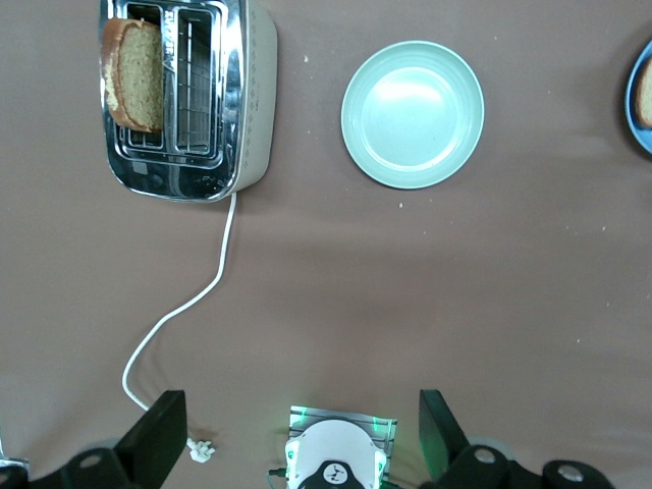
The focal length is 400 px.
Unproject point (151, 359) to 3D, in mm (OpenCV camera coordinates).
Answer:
(-323, 200, 712)

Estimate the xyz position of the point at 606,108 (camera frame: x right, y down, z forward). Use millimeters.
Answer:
(395, -200, 557)

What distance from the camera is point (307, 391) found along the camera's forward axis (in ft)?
2.332

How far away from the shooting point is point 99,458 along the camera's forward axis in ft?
0.341

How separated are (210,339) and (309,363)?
0.179 meters

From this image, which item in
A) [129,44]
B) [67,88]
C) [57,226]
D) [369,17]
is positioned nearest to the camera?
[129,44]

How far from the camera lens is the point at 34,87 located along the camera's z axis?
59.3cm

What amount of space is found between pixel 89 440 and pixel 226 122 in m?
0.724

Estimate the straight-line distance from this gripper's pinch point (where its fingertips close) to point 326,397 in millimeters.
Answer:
586

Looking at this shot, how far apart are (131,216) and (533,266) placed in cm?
65.1

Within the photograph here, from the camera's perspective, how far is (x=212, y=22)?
15.32 inches

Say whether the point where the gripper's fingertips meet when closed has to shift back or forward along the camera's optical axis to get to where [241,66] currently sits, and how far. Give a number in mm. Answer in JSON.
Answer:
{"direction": "forward", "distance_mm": 236}

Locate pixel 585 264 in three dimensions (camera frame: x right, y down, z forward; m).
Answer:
(0.404, 0.025, 0.619)

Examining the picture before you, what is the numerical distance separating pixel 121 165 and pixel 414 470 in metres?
0.714

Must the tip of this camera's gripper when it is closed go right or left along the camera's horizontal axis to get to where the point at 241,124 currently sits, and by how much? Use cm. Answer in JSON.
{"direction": "left", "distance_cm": 8.3}

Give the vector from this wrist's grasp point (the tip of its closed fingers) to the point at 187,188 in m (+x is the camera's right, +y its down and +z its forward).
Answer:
(-0.146, -0.128, 0.271)

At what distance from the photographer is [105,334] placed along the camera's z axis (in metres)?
0.705

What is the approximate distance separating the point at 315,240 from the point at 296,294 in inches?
3.89

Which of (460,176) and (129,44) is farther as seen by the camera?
(460,176)

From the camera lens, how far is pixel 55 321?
0.703 meters

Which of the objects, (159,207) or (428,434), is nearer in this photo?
(428,434)

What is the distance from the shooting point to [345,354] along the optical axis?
68.6 cm

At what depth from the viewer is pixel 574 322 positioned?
0.646m

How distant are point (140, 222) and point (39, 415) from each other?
0.464 meters

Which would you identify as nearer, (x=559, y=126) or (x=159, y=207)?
(x=559, y=126)

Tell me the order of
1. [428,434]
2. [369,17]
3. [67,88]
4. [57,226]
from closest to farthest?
1. [428,434]
2. [369,17]
3. [67,88]
4. [57,226]

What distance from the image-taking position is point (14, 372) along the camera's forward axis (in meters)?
0.740
